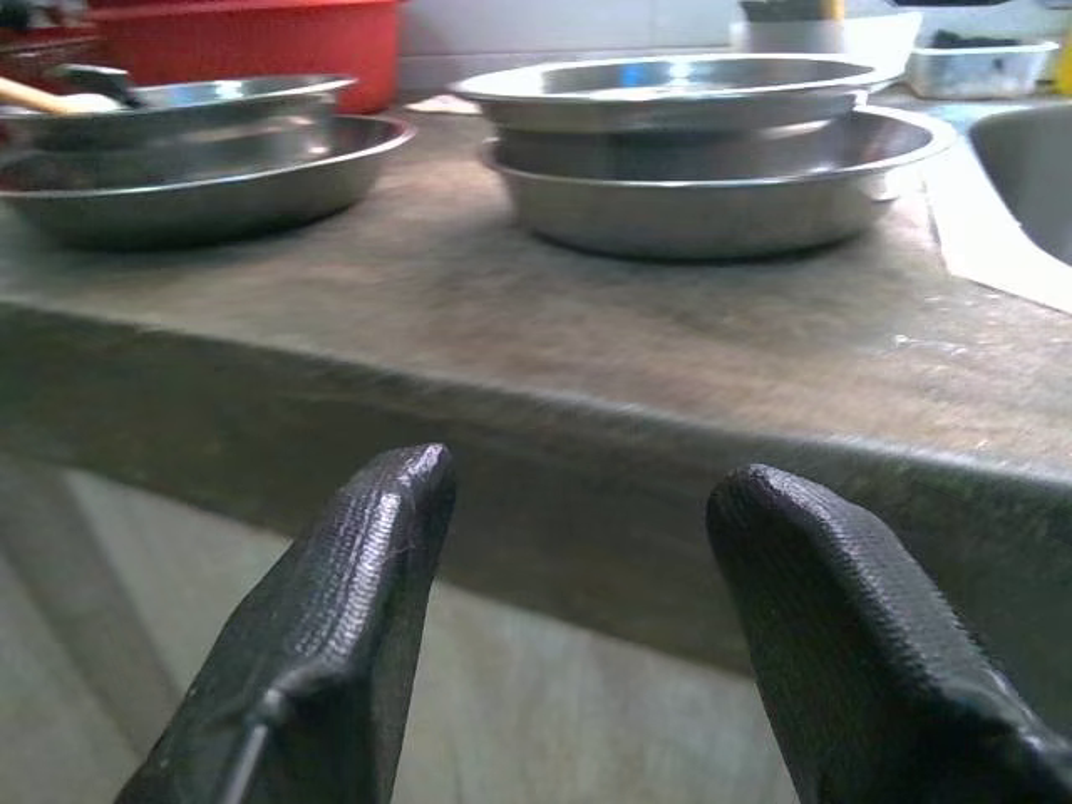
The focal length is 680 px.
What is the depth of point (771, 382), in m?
0.153
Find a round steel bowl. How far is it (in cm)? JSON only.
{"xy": [773, 191], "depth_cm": 19.0}
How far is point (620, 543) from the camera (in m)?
0.165
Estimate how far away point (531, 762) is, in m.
0.284
